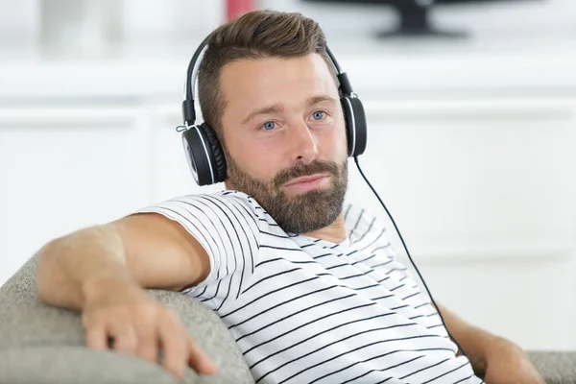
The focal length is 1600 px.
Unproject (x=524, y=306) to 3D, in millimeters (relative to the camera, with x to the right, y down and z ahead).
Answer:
(603, 293, 4085)

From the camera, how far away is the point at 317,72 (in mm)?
2430

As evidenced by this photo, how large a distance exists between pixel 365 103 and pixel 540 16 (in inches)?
55.1

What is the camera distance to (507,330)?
4103 millimetres

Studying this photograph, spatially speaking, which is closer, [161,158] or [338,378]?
[338,378]

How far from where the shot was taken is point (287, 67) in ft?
7.79

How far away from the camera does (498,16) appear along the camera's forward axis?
16.5 feet

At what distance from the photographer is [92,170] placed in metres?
3.78

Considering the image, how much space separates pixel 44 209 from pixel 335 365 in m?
1.88

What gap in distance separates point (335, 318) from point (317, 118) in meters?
0.43

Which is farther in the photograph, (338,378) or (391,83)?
(391,83)

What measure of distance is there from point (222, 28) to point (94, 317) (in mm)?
1097

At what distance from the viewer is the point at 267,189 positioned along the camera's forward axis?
2339mm

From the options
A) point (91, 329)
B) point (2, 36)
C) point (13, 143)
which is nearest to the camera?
point (91, 329)

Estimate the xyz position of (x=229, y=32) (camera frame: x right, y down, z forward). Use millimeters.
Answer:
(-88, -241, 2417)

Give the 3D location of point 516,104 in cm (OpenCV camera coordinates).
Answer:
(56, -21, 391)

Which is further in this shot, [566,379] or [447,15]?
[447,15]

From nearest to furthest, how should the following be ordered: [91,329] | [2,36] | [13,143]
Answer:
[91,329], [13,143], [2,36]

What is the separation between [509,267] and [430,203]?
0.91 feet

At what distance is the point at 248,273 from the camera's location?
2.06 m

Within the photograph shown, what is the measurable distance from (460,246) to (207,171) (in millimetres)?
1729

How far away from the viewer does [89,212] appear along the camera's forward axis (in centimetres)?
382

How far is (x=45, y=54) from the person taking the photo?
4.10 m
